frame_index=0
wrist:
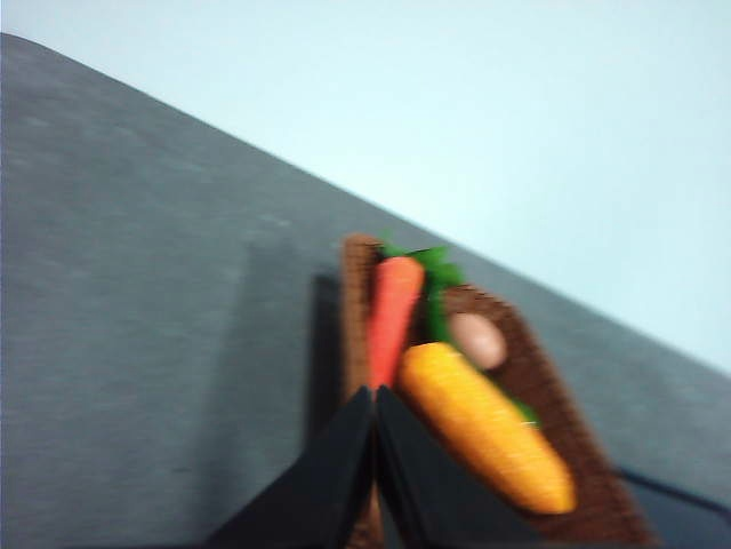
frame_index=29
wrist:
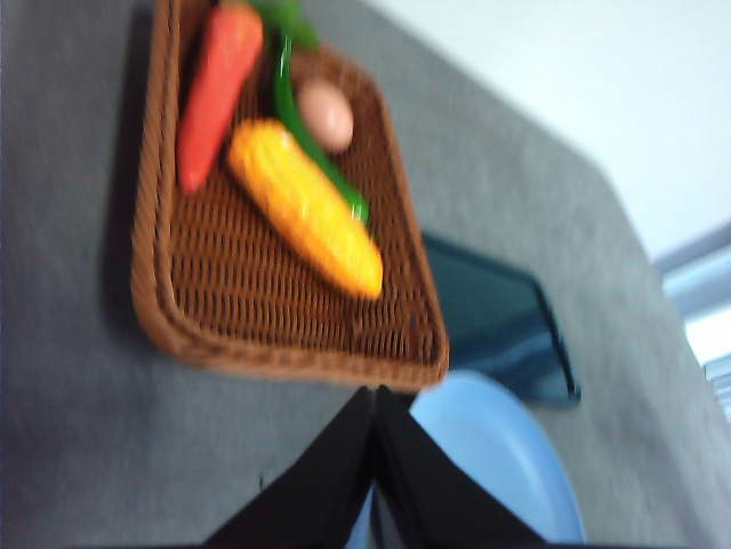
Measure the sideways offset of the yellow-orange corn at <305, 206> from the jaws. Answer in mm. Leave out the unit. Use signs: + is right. -44
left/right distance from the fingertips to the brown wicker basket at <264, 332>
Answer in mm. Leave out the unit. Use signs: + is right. -67
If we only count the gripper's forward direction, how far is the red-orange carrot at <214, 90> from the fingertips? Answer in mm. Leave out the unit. 242
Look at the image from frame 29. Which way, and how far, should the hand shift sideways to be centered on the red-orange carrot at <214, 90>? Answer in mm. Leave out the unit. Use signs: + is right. -101
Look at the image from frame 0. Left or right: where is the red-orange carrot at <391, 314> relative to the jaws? right
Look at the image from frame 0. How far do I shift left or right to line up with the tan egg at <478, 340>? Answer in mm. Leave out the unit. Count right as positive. 89
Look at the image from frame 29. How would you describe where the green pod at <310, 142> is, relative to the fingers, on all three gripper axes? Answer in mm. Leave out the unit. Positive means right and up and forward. (-50, 28, 298)
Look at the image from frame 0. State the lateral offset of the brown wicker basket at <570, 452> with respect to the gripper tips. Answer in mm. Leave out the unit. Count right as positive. 138
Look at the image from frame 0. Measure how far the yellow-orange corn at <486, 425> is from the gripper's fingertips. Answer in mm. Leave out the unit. 233
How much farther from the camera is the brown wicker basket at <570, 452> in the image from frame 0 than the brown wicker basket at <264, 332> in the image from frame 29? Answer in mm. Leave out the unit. 59
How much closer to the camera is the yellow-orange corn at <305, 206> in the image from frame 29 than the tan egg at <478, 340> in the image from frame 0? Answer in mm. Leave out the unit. 124
